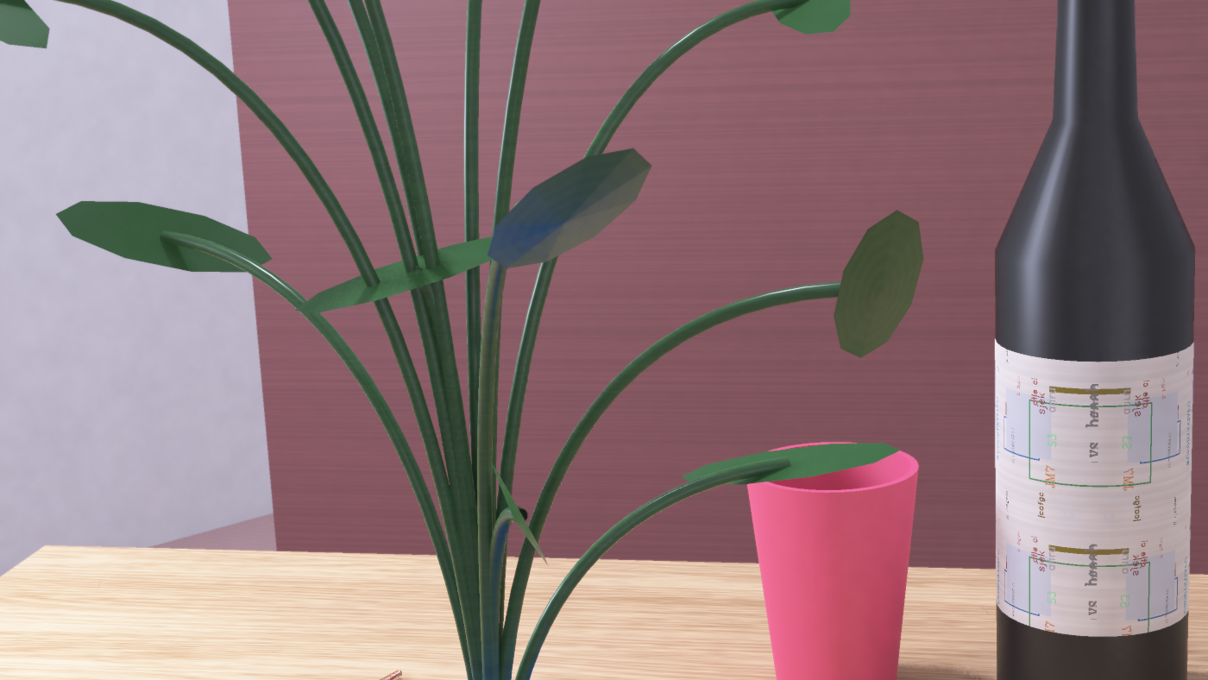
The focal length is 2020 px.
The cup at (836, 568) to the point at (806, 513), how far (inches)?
approximately 1.0 inches
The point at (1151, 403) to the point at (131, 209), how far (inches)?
approximately 15.2 inches
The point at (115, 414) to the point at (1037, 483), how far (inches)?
approximately 126.1 inches
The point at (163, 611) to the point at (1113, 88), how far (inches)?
approximately 20.2 inches
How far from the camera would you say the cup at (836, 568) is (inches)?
approximately 31.7 inches
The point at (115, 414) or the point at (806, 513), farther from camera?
the point at (115, 414)
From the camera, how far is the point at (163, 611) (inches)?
approximately 38.4 inches
